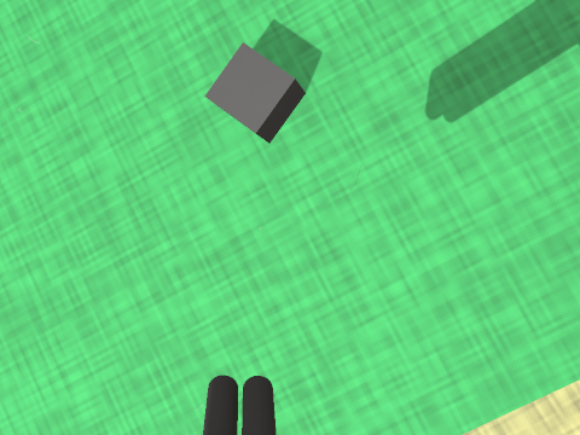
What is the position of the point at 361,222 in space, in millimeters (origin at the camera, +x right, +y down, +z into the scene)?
(28, 2, 298)

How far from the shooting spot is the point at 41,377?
1.045ft

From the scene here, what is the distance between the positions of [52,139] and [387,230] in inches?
5.88

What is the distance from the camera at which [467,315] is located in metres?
0.289

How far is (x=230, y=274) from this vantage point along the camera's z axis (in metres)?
0.306

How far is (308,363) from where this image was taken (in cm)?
29.8

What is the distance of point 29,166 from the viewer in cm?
32.5

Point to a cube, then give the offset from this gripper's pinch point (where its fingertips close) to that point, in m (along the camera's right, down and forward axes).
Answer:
[256, 92], offset (-0.002, -0.087, 0.129)

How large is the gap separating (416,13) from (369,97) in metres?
0.038

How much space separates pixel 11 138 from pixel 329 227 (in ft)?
0.480

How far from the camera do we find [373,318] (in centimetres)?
29.5

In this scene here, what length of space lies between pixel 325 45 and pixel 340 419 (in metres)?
0.149

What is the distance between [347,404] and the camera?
0.967 feet

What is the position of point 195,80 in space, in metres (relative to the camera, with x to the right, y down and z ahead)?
(-0.040, -0.057, 0.314)

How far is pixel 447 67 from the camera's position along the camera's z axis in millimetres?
296
